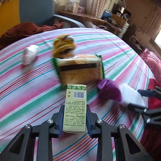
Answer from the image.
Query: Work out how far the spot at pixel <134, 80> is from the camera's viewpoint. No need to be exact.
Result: about 227 millimeters
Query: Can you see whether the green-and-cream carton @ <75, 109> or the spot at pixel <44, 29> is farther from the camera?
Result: the spot at pixel <44, 29>
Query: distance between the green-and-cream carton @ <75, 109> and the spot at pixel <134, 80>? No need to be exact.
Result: about 244 millimeters
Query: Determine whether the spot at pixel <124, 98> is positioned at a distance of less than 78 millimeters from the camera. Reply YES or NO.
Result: NO
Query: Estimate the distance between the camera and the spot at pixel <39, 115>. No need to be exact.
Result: about 107 millimeters
